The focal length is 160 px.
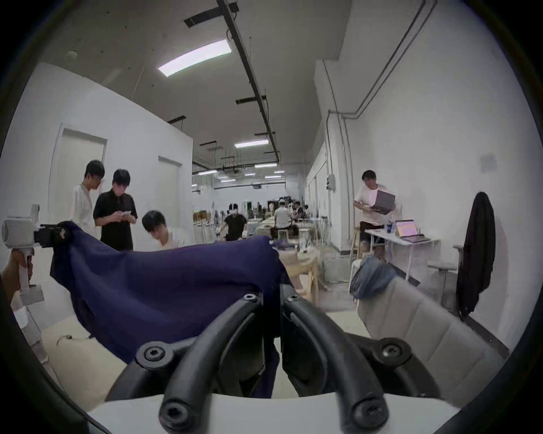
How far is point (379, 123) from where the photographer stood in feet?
7.175

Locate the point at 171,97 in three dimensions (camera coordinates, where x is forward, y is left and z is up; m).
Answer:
(3.876, 3.513, 4.226)

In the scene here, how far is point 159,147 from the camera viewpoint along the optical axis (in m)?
2.456

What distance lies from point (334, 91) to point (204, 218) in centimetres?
667.3

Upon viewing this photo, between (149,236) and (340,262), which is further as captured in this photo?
(340,262)

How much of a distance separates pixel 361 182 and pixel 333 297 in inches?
100.44

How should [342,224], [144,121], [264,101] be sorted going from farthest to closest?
[264,101], [342,224], [144,121]

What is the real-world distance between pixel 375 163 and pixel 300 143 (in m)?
5.932

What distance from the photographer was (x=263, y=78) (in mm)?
3894

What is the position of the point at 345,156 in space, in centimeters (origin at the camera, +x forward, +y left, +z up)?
(319.7, -164.5, 135.3)

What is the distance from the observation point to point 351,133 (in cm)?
309.7

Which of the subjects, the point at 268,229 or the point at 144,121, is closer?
the point at 144,121

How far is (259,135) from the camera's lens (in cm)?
812.6

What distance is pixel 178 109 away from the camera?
15.461ft

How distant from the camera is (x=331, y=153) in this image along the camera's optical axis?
3669 millimetres

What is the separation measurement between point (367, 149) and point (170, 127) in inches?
168.17

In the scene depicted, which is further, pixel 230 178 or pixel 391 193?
pixel 230 178

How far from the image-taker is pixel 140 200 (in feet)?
6.884

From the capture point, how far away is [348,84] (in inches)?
112.32

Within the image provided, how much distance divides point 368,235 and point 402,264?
76.4cm

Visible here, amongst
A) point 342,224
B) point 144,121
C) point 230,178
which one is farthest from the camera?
point 230,178

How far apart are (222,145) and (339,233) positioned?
7.993 metres

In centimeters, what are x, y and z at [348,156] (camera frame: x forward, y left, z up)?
(317.4, -170.7, 135.9)
